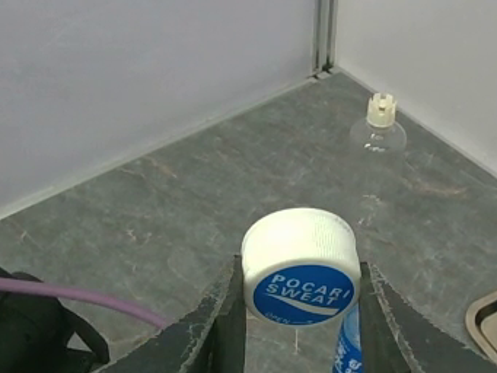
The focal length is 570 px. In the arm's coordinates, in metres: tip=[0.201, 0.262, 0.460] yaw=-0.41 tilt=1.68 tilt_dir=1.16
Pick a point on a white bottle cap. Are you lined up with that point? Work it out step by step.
White bottle cap: pixel (300, 252)
Going straight down, the gripper lands at: (304, 275)
Error right in the picture ≈ -0.001 m
Error up in the picture ≈ -0.009 m, after correcting for the viewing angle (in raw pixels, the point is above the landing spot)
Picture right, in the arm's axes = (cos(yaw), sin(yaw)) = (cos(-0.41), sin(-0.41)) = (0.917, -0.399)
Picture up, in the arm's axes = (-sin(yaw), cos(yaw)) = (0.399, 0.917)
Move = error right · picture right + error up · picture up = -0.001 · (0.917, -0.399) + (-0.009) · (0.399, 0.917) = (-0.005, -0.008) m
Goal = tip + move = (0.201, 0.262) + (-0.005, -0.008) = (0.196, 0.254) m
Length of the move = √((-0.005)² + (-0.008)²) = 0.009 m
Lined up (within 0.02 m)? 0.009 < 0.02, so yes
